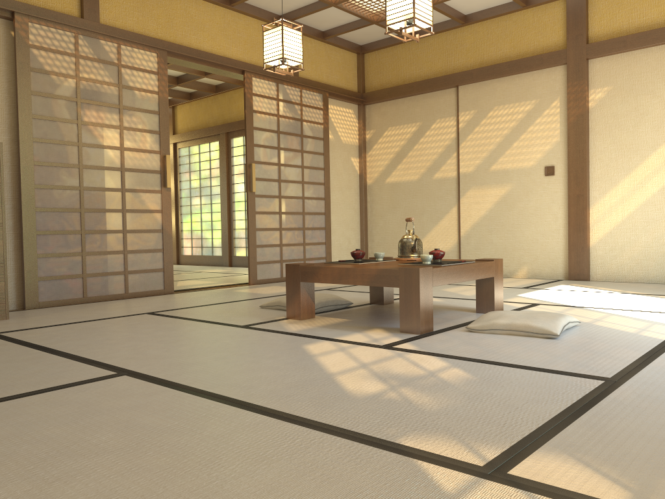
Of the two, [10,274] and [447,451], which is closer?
[447,451]

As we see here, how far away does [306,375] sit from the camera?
7.25 feet

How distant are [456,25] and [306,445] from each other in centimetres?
622

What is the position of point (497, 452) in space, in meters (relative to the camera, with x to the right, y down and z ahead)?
(0.40, 0.50, 1.41)

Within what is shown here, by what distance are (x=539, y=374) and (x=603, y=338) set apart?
85cm

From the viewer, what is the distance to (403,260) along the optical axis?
391 cm

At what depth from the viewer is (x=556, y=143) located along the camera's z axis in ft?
19.8

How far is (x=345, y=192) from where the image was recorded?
24.5 feet

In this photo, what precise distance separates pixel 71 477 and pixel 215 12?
5.48 m

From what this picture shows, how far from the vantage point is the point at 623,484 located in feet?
4.01

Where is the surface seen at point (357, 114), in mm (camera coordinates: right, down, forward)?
(332, -1797, 7644)

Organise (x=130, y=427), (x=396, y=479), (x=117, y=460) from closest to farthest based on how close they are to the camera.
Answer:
(x=396, y=479), (x=117, y=460), (x=130, y=427)

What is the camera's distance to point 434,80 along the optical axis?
688 centimetres

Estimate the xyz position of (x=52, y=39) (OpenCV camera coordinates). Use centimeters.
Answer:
(-222, -167, 457)

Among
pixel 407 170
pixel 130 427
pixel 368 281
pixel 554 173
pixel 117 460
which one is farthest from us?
pixel 407 170

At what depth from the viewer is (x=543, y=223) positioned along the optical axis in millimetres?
6154

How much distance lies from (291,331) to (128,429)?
1614 millimetres

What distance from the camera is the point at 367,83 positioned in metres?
7.62

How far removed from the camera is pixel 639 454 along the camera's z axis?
1380 mm

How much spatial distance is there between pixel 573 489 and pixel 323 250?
585cm

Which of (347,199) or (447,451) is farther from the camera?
(347,199)

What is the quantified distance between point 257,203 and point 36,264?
2.36 meters

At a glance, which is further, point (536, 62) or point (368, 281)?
point (536, 62)
